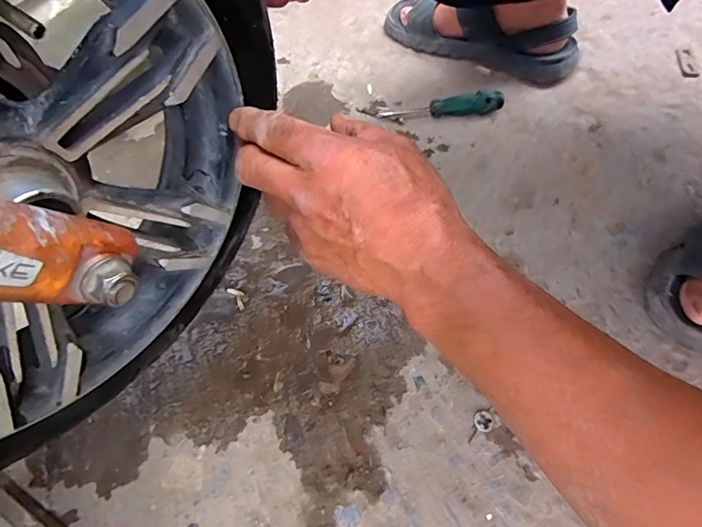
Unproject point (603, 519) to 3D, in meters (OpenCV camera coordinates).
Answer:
(0.091, 0.093, 0.163)

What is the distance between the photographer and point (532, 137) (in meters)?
0.59

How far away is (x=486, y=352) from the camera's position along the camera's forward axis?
7.90 inches

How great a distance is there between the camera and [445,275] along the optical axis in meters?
0.22

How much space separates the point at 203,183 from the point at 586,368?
262mm

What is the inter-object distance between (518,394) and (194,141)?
0.25m

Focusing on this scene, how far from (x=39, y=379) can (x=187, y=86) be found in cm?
19.7

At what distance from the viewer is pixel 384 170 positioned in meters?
0.23

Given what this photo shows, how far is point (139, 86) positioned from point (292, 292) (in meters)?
0.30

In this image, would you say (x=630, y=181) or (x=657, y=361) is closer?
(x=657, y=361)

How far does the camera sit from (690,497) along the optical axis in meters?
0.14

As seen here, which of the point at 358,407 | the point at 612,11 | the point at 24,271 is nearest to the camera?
the point at 24,271

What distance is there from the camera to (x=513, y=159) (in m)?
0.58

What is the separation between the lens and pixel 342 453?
0.42 meters

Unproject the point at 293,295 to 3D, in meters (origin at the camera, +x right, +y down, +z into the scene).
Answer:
(-0.063, 0.035, 0.499)

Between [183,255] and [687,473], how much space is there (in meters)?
0.29

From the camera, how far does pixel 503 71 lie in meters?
0.65

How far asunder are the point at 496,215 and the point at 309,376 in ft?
0.94

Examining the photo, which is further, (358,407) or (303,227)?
(358,407)

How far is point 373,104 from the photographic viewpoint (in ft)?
2.08

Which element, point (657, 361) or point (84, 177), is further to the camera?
point (657, 361)

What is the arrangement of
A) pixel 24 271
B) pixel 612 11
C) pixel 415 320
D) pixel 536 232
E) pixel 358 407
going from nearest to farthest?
1. pixel 24 271
2. pixel 415 320
3. pixel 358 407
4. pixel 536 232
5. pixel 612 11

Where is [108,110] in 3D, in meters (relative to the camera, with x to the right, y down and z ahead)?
(-0.123, -0.078, 0.229)
